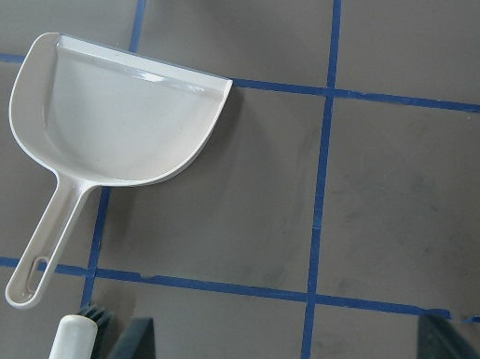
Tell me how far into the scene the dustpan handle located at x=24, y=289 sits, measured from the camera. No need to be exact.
0.41 m
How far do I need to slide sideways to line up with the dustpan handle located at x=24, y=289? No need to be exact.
left: 0.23 m
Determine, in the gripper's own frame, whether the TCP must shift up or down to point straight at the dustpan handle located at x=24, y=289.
down
